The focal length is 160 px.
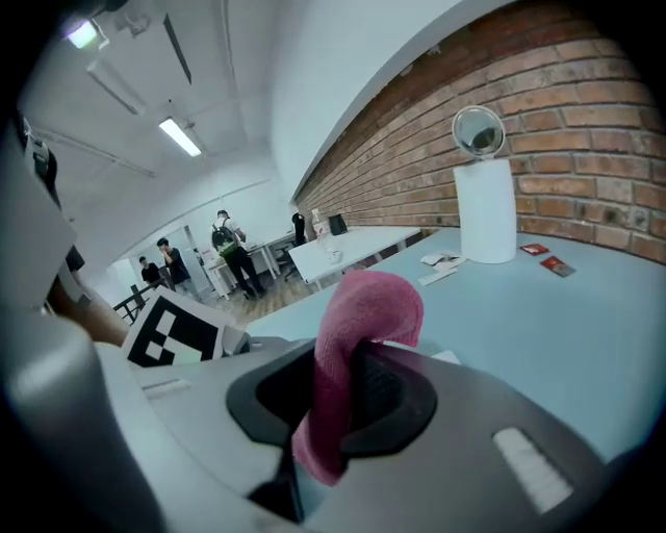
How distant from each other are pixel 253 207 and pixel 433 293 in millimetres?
3955

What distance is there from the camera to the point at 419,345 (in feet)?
0.59

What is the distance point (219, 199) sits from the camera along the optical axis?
3055mm

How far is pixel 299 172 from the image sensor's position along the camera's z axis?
1759mm

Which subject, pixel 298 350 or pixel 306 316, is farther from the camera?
pixel 306 316

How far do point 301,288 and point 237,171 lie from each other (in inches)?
126.52

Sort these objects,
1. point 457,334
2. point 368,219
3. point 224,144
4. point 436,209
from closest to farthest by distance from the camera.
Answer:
point 457,334 < point 436,209 < point 368,219 < point 224,144

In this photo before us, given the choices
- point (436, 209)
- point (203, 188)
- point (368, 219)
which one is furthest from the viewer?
point (203, 188)

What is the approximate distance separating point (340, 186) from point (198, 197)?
3800mm

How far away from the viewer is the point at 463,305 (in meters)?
0.21

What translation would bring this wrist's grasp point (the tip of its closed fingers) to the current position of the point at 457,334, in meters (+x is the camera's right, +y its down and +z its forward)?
(0.168, 0.044, 0.061)

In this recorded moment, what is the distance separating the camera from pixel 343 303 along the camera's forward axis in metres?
0.10

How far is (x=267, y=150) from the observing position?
10.362 feet

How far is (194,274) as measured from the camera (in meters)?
3.16

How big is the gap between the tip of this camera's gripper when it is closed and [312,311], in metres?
0.24

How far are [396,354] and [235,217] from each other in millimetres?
4111

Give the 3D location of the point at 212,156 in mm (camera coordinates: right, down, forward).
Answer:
(-2992, -2553, 2802)

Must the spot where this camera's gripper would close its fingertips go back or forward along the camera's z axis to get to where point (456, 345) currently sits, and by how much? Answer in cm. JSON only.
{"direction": "forward", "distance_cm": 4.9}

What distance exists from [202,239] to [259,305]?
2513 millimetres

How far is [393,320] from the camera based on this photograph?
9.4 centimetres

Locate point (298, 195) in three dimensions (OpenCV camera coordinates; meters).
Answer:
(-0.764, -1.341, 2.976)

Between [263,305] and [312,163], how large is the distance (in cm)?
196.0

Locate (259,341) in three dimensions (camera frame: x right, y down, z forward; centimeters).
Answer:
(-8.3, 8.7, 15.0)

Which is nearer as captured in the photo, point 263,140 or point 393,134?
point 393,134

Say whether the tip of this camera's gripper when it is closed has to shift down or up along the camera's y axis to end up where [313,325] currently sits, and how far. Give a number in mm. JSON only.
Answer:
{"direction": "down", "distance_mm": 72}

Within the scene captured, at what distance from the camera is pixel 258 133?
273.9cm

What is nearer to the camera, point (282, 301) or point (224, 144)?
point (282, 301)
